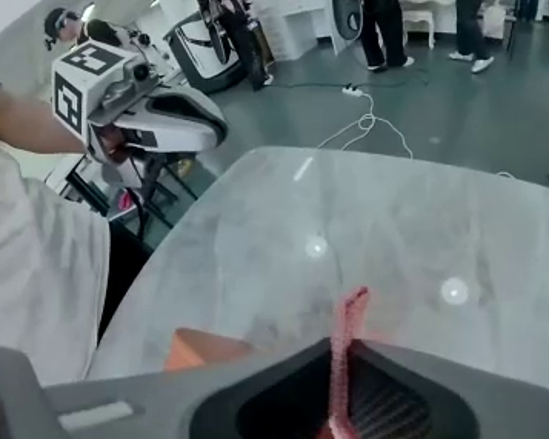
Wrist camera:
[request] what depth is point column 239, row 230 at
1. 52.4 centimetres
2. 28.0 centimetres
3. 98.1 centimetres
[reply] 2. 28.0 centimetres
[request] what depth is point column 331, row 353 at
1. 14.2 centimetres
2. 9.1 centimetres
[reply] 2. 9.1 centimetres
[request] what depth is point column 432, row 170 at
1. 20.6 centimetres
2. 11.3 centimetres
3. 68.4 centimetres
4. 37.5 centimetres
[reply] 1. 20.6 centimetres
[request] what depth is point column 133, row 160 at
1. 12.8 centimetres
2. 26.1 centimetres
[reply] 2. 26.1 centimetres
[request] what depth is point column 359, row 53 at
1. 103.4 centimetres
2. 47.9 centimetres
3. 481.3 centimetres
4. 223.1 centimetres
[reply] 4. 223.1 centimetres
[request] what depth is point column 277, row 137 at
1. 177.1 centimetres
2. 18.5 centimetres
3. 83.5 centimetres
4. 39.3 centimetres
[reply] 1. 177.1 centimetres
